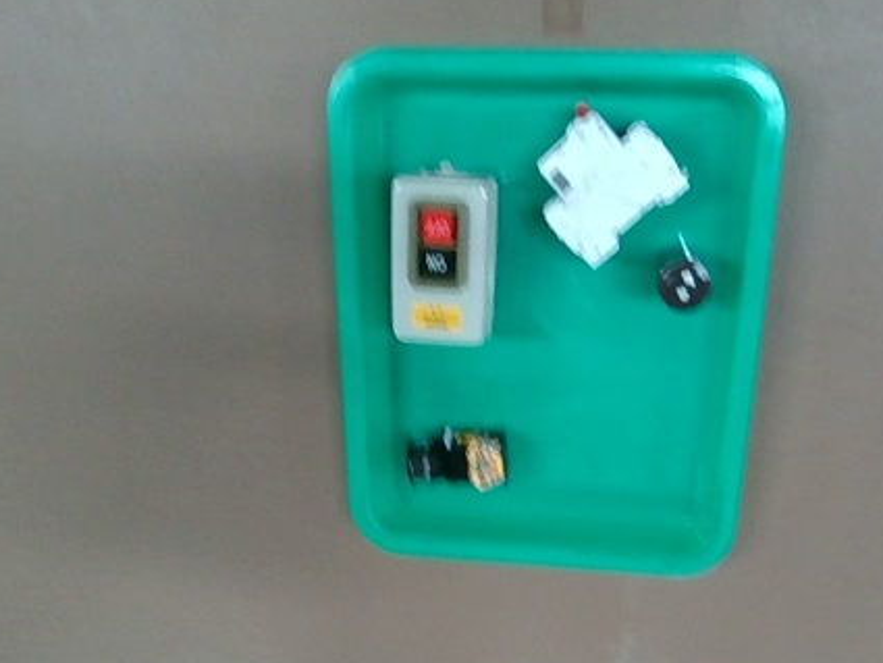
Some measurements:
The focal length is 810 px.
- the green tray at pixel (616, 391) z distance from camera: 53.8 cm
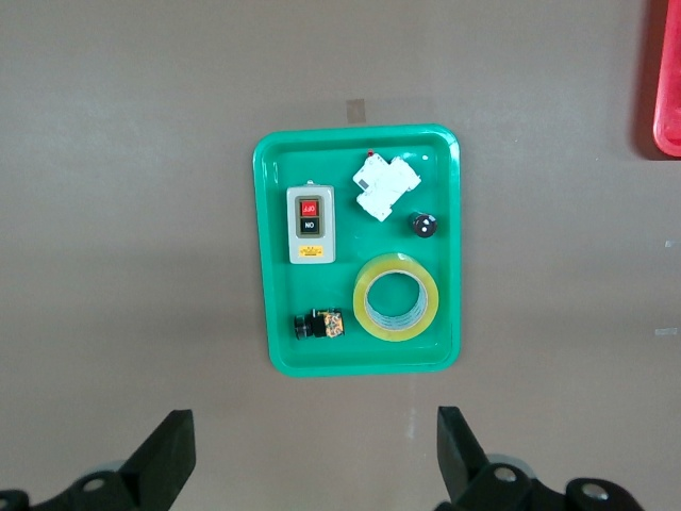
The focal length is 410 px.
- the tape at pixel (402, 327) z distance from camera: 54.8 cm
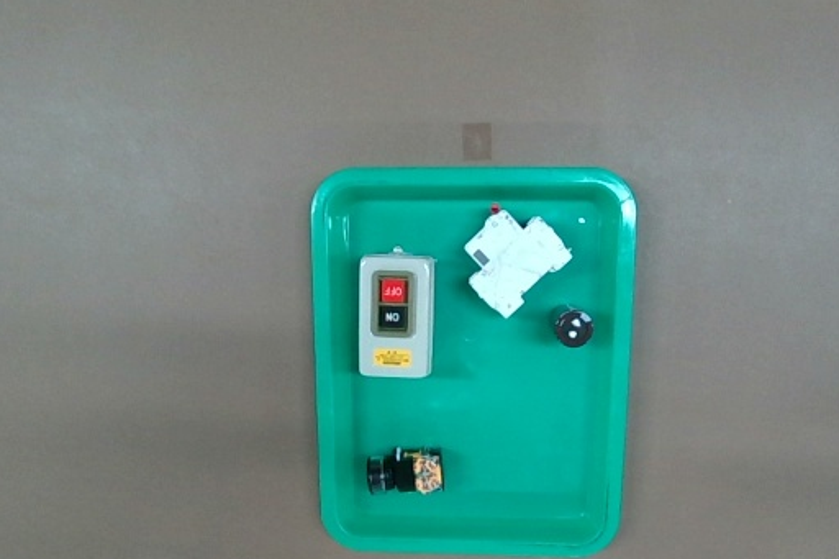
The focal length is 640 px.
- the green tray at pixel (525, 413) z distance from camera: 56.7 cm
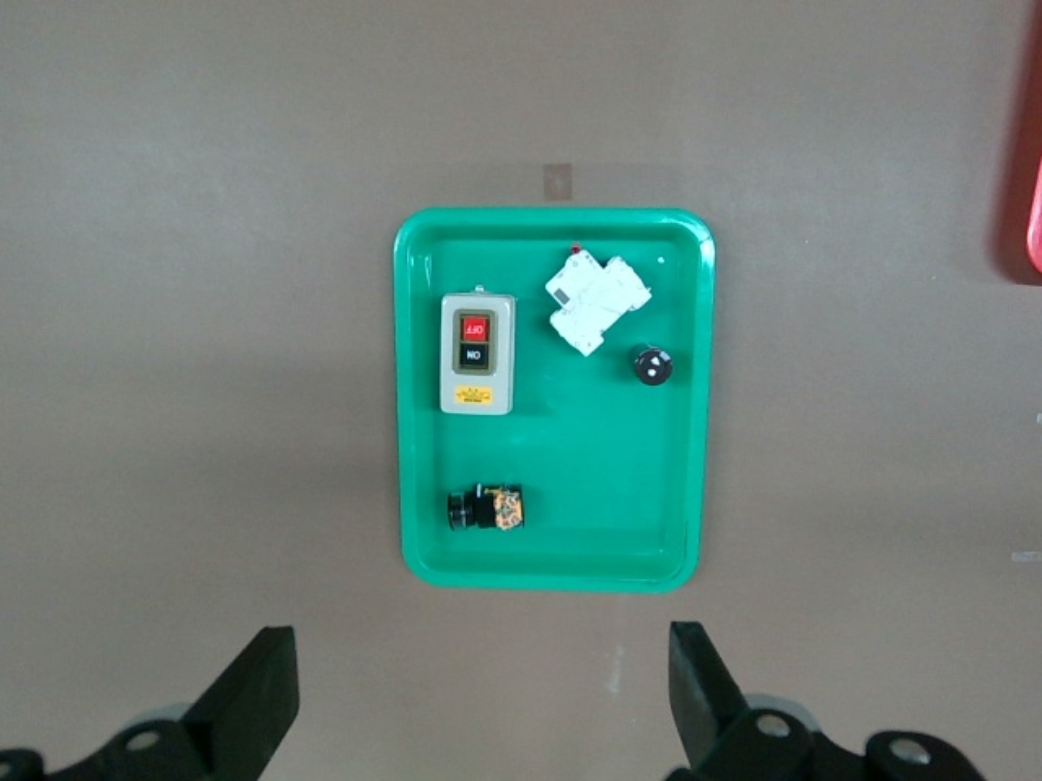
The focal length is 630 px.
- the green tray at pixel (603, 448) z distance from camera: 56.8 cm
